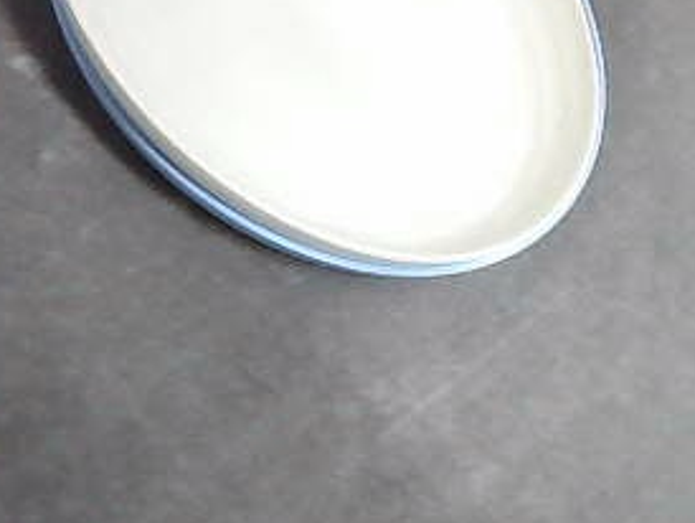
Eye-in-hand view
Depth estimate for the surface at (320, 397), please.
about 14.1 inches
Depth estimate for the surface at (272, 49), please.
about 15.7 inches
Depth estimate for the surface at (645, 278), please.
about 17.0 inches
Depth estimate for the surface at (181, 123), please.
about 14.5 inches
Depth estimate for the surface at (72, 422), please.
about 12.7 inches
